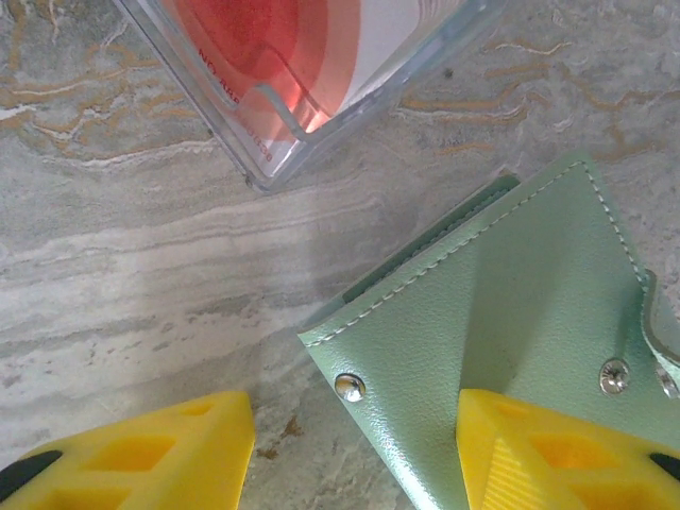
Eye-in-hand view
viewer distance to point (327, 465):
10 cm.
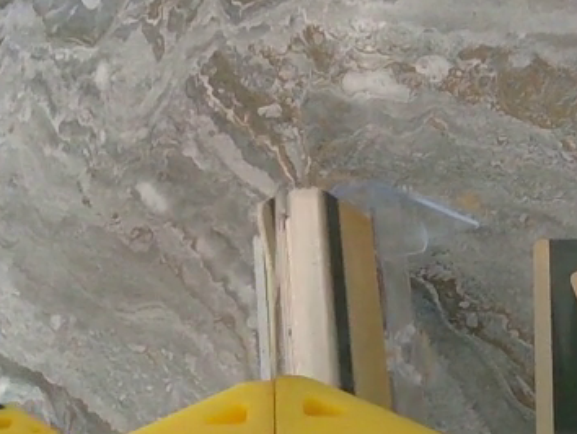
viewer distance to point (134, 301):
38 cm.
